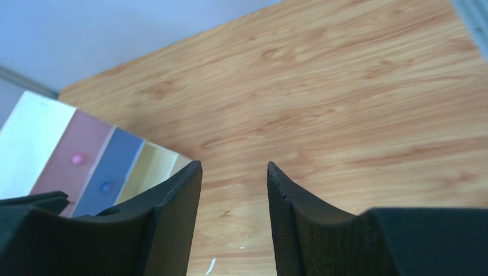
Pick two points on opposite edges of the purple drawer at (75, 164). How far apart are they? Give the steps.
Real size ≈ 7.4 cm
Edges: (53, 153), (92, 173)
Apparent size = √((92 − 53)² + (173 − 153)²) = 44 px
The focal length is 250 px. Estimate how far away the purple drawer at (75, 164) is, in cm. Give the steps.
Depth = focal length × real size / apparent size = 250 × 7.4 / 44 = 42.0 cm
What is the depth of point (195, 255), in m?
0.488
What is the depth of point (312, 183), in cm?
45.5
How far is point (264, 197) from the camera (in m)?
0.479
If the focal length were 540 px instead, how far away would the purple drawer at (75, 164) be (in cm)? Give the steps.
Depth = focal length × real size / apparent size = 540 × 7.4 / 44 = 90.8 cm
